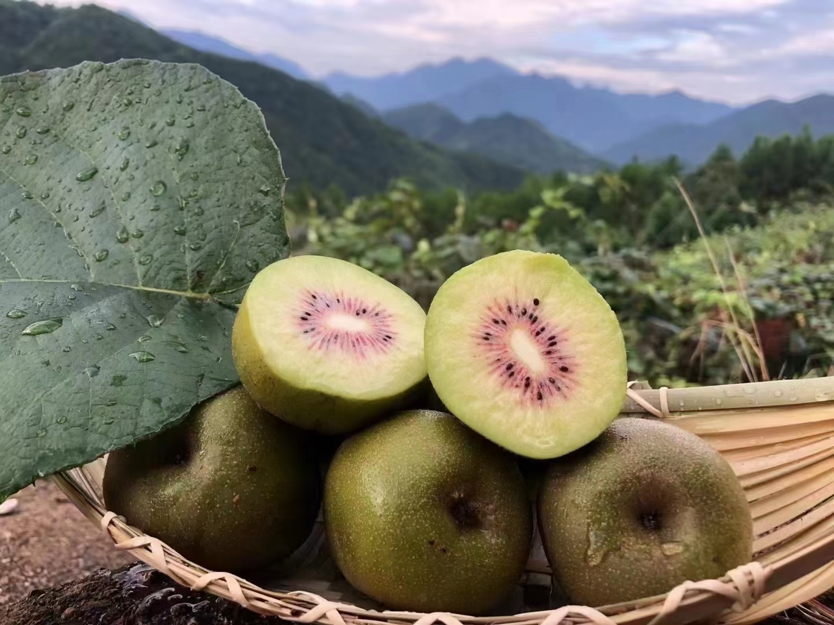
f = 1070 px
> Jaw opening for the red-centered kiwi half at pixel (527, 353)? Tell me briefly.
It's about 48 millimeters across.
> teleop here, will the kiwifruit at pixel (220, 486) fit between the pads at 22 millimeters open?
no
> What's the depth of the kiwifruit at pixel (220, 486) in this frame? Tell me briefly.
I'd estimate 245 millimeters.
